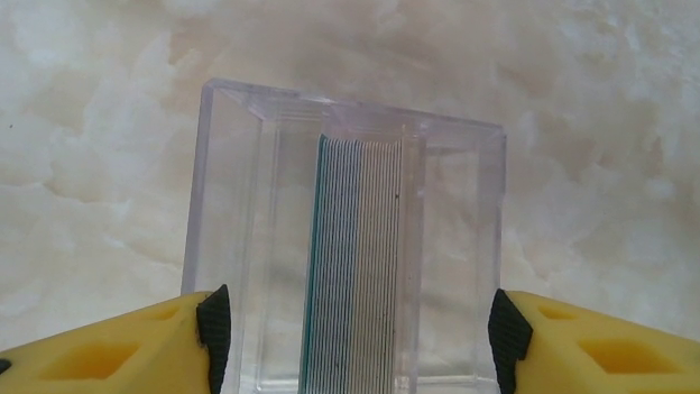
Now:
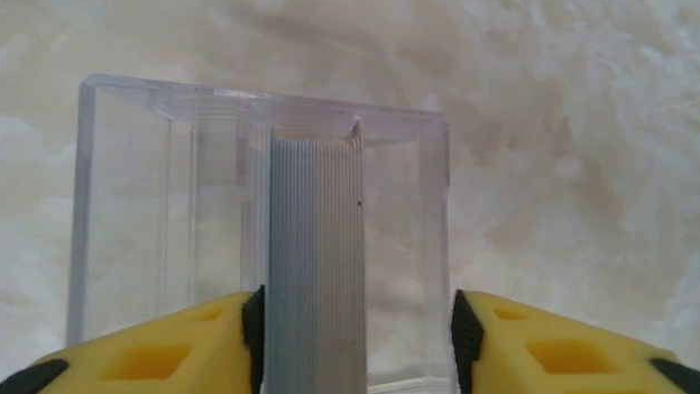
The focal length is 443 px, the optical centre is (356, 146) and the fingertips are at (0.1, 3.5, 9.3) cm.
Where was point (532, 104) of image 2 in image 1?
[624, 125]
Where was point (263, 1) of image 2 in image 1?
[382, 24]
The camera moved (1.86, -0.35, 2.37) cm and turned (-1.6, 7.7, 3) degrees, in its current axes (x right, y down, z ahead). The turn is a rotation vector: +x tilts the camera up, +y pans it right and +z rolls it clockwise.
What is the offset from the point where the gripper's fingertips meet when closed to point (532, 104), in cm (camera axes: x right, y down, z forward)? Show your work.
Same point in image 1: (624, 125)
Lens distortion: small, but the point shifts too little to triangulate reliably
Depth by eye ≈ 21.4 cm
Right of the camera = (x - centre x) × depth / focal length = (532 - 356) × 21.4 / 443 = 8.5 cm
Down from the camera = (y - centre y) × depth / focal length = (104 - 146) × 21.4 / 443 = -2.0 cm
From the fingertips = (right, down, depth) - fingertips = (8.5, -2.0, 21.4) - (0.1, 3.5, 9.3) = (8.4, -5.5, 12.1) cm
Between the fingers? no
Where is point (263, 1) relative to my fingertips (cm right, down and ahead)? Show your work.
Same point in image 1: (382, 24)
Lens distortion: small
Without the rotation = (382, 24) rotated by (1.6, -7.7, -3) degrees = (316, 11)
Disparity in x = 316 - 263 = 53 px
Pixels from centre = 316 - 356 = -40 px
Depth = (focal length × move right - pixels from centre × move ahead) / disparity = (443 × 1.86 - (-40) × 2.37) / 53 = (823.98 - (-94.8)) / 53 = 918.78 / 53 = 17.3 cm
Right of the camera = (x - centre x) × depth / focal length = (263 - 356) × 17.3 / 443 = -3.6 cm
Down from the camera = (y - centre y) × depth / focal length = (1 - 146) × 17.3 / 443 = -5.7 cm
From the fingertips = (right, down, depth) - fingertips = (-3.6, -5.7, 17.3) - (0.1, 3.5, 9.3) = (-3.7, -9.2, 8.0) cm
Between the fingers? no
